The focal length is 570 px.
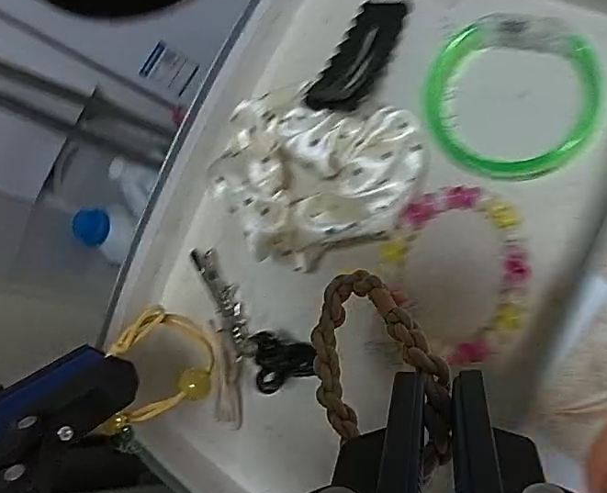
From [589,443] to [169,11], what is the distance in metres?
0.906

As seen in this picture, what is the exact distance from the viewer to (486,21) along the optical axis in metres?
0.226

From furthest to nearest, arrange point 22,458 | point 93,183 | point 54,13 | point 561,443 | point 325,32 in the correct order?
point 93,183 > point 54,13 > point 325,32 > point 561,443 > point 22,458

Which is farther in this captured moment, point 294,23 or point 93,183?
point 93,183

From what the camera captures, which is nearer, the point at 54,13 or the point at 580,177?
the point at 580,177

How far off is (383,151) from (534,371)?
0.112 meters

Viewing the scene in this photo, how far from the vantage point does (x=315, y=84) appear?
0.251 m

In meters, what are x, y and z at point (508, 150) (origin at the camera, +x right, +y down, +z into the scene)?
(0.086, -0.042, 0.227)

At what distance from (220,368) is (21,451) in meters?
0.142

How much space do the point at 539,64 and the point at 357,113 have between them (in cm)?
8.5

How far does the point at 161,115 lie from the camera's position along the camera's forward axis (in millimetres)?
1020

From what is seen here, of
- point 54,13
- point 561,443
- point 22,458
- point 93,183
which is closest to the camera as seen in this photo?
point 22,458

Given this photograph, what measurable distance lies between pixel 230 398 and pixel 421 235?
129 mm

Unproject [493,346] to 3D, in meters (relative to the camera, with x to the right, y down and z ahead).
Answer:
(0.076, 0.041, 0.217)

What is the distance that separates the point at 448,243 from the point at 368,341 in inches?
2.18

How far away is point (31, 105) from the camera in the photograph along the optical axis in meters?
0.648

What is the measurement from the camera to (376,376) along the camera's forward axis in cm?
24.1

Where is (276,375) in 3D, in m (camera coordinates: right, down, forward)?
(-0.013, 0.058, 0.252)

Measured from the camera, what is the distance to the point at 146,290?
1.018 feet

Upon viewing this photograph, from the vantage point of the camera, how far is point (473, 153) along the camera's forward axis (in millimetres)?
225

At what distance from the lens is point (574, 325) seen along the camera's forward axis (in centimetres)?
20.5

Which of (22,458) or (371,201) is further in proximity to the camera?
(371,201)

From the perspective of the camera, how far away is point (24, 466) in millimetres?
138
